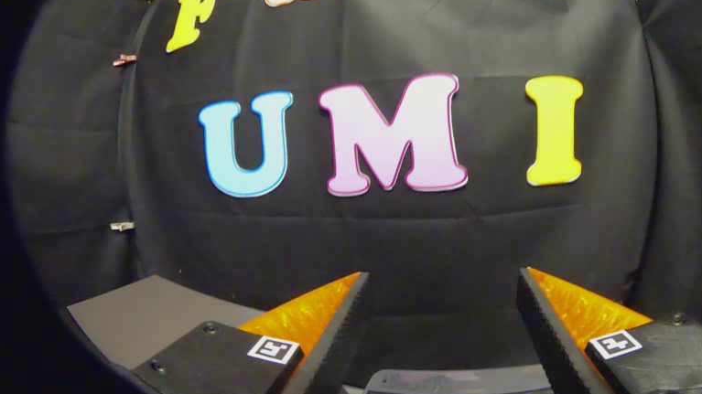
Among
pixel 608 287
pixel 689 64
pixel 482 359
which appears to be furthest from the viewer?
pixel 482 359

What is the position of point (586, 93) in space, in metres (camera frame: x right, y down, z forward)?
(0.588, -0.297, 0.546)

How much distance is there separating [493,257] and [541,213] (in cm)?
17.9

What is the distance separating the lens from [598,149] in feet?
1.844

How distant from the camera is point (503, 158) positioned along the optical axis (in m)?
0.641

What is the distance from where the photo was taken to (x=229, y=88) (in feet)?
2.578

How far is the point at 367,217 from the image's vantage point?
0.760 meters

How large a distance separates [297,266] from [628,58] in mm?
1177

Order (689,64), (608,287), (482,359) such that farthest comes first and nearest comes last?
1. (482,359)
2. (608,287)
3. (689,64)

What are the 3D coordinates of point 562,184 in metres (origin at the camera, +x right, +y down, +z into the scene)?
(0.518, -0.023, 0.611)

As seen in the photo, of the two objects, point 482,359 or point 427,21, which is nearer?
point 427,21

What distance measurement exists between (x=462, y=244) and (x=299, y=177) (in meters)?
0.460

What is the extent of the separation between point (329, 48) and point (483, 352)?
1109mm

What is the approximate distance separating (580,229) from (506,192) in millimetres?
249

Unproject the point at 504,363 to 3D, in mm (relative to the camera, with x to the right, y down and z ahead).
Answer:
(431, 660, 751)

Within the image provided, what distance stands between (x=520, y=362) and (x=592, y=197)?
672 mm

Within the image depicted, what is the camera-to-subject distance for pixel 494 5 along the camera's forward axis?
1.871 ft

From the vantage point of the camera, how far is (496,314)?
0.719m

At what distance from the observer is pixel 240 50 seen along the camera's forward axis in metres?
0.761

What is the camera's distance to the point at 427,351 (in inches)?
31.39

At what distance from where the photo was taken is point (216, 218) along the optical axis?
0.882 metres

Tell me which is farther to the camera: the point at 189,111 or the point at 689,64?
the point at 189,111
